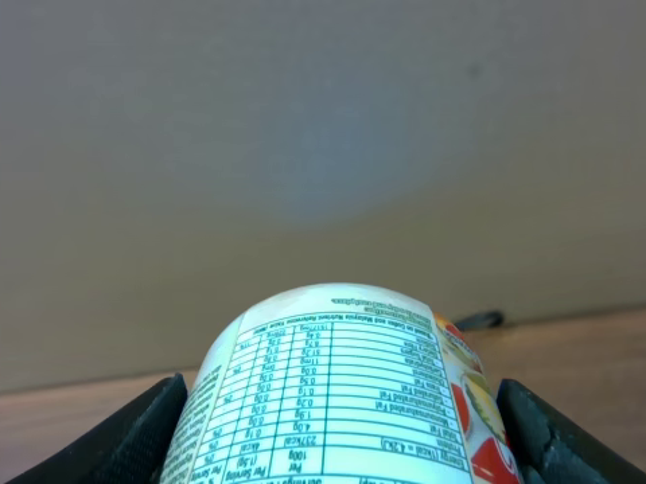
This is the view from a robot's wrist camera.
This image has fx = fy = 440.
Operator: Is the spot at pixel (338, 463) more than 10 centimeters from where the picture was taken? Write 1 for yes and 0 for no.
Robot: 0
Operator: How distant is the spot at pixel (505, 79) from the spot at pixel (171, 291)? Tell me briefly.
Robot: Around 24.9 centimeters.
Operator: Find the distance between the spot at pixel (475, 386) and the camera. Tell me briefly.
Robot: 8.0 centimeters from the camera.
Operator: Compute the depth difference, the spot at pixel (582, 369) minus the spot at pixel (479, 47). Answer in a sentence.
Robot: The spot at pixel (582, 369) is 9.5 centimeters farther back.
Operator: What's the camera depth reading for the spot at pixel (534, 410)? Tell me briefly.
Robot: Depth: 7.5 centimeters.
